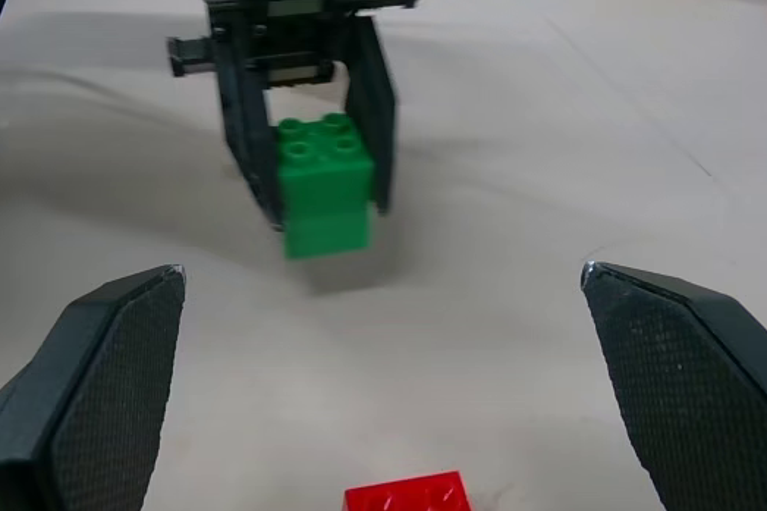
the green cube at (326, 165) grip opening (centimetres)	3.1
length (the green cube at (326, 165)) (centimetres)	4.9
